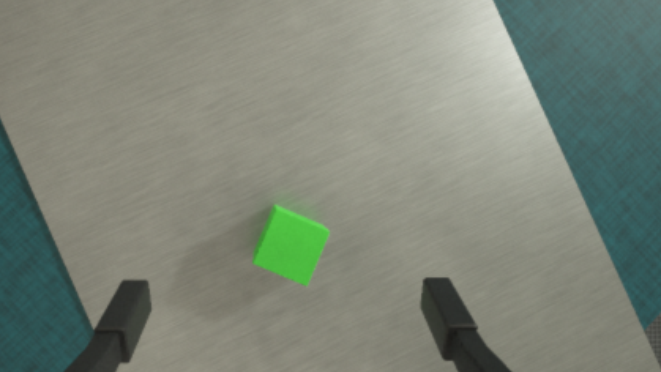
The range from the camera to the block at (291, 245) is 25 cm.
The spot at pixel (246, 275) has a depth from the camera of 28 cm.
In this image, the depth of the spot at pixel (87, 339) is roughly 27 cm.
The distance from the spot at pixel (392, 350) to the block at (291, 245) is 10 cm.
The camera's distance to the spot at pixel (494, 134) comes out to 30 cm.
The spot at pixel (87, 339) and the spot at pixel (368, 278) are 17 cm apart.
